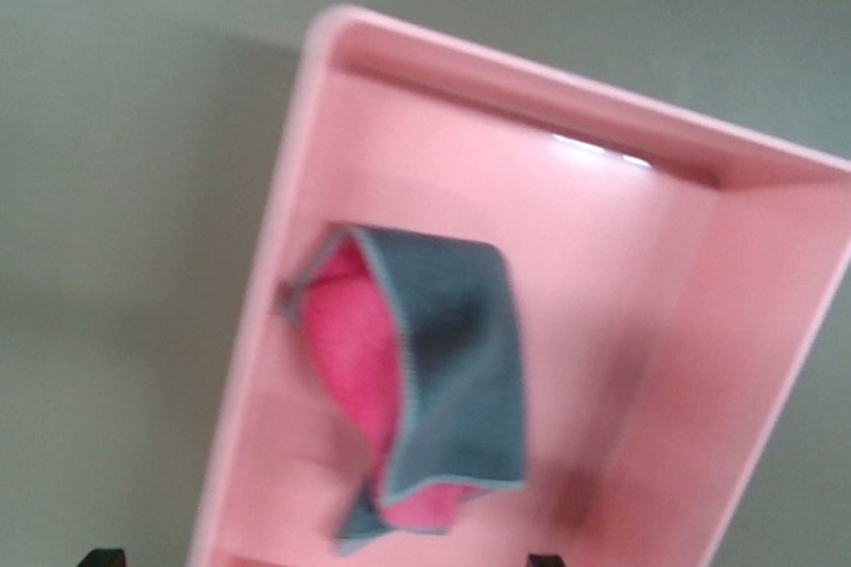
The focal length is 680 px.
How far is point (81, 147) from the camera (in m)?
0.351
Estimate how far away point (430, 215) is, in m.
0.377
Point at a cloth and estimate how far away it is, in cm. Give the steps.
Location: (450, 381)
Edges: (381, 228), (449, 527)
Apparent size = √((449 − 381)² + (527 − 228)²) = 307 px
True size ≈ 17.7 cm
Distance = focal length × true size / apparent size = 680 × 17.7 / 307 = 39.2 cm
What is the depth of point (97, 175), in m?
0.356
